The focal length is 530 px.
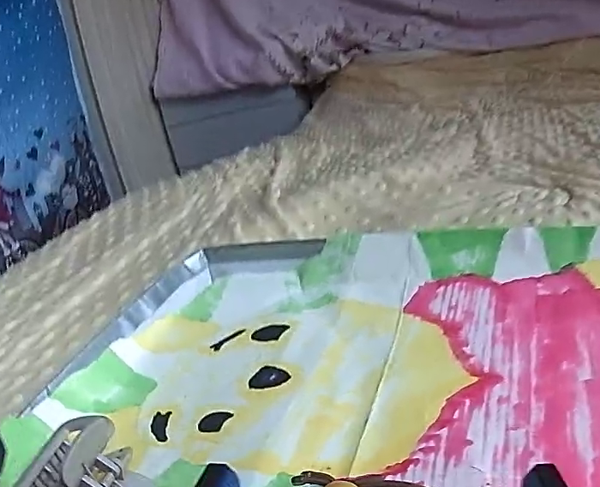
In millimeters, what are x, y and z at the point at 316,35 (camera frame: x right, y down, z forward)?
(28, -530, 1269)

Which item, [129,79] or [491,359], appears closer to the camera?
[491,359]

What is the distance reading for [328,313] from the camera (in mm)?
324

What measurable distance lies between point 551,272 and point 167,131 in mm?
1361

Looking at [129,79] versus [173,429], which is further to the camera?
[129,79]

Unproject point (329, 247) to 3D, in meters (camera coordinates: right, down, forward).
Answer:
(0.020, 0.003, 0.356)

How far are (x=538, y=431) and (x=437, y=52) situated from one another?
1113 mm

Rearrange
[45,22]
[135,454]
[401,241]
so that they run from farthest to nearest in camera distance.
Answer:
[45,22]
[401,241]
[135,454]

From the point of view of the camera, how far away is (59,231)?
1075 millimetres

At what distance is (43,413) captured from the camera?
9.71 inches

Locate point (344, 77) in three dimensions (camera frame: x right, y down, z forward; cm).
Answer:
(9.6, -40.4, 123.2)

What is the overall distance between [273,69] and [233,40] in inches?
6.35

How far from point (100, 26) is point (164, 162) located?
449 millimetres

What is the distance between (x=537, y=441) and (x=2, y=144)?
1.067 meters

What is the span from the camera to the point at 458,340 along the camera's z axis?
0.273 m

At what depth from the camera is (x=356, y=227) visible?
1.451 feet

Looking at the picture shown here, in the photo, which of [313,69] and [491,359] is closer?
[491,359]

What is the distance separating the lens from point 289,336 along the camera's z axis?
30.8 centimetres

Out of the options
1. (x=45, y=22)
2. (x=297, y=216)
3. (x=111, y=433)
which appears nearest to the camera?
(x=111, y=433)

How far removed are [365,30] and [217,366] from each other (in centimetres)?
114.6

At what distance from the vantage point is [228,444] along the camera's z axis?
23.1 cm

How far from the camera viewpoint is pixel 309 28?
127.9 centimetres

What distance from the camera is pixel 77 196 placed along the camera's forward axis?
1.124 meters
